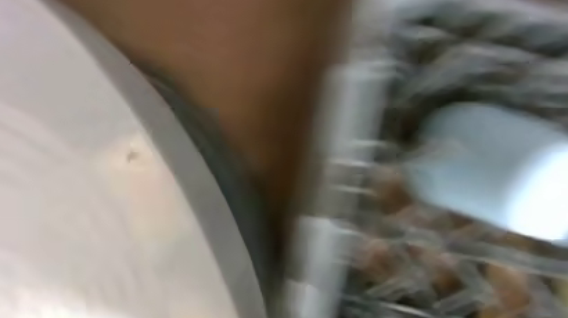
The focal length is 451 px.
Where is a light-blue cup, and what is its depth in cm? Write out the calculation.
Position in the image: (520, 182)
Edge pixels: (501, 227), (540, 118)
Size in pixels = sqrt((540 - 501)^2 + (227 - 118)^2) = 116 px
Real size ≈ 6.8 cm
Distance from the camera = focal length * real size / size in pixels = 451 * 6.8 / 116 = 26.4 cm
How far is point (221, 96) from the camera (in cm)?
35.3
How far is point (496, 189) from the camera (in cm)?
24.7
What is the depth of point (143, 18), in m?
0.350
